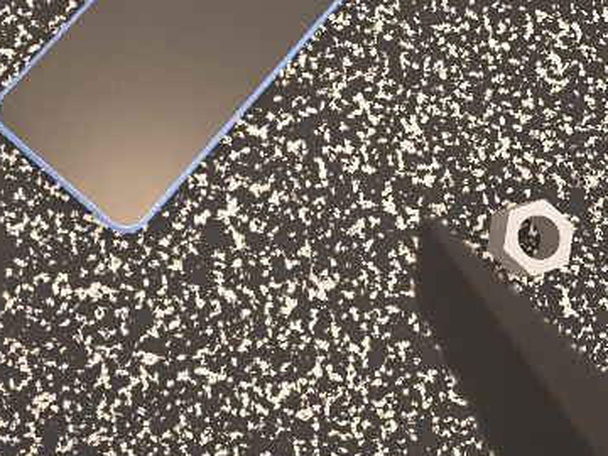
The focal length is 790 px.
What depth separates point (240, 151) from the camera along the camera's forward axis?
0.301 meters

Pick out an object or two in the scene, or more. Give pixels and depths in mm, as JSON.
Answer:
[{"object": "phone", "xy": [181, 39], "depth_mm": 290}, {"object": "nut", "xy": [548, 232], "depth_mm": 324}]

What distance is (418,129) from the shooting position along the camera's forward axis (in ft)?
1.050

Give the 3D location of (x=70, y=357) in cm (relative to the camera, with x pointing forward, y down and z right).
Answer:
(28.1, 4.7, -8.5)

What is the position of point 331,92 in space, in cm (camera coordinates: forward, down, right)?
(31.2, -5.3, 1.0)

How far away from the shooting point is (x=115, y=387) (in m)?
0.285

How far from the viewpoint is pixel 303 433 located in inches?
11.88

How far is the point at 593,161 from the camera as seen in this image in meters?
0.338

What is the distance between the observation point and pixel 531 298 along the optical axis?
1.075 feet

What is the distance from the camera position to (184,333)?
29.2 centimetres

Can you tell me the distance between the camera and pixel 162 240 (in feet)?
0.958
